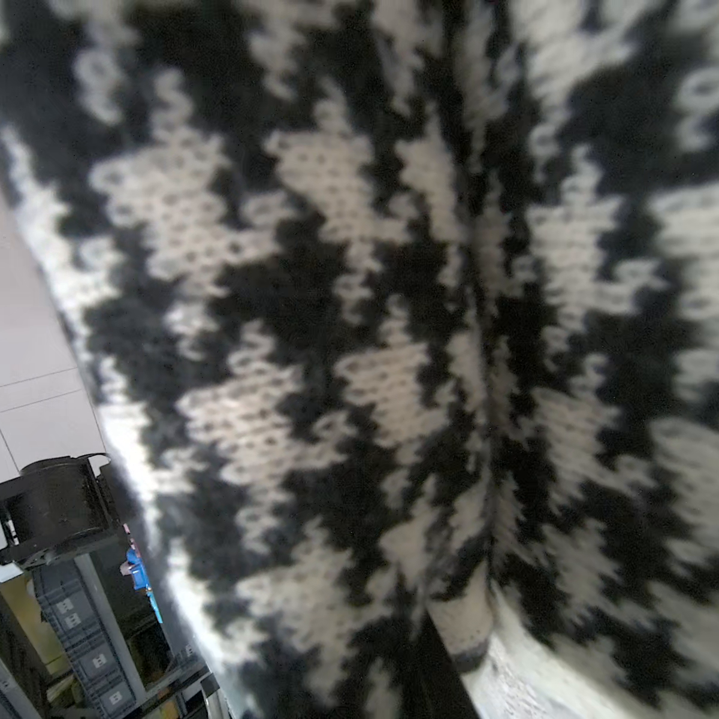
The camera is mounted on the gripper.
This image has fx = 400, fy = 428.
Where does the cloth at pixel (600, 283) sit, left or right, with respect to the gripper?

right

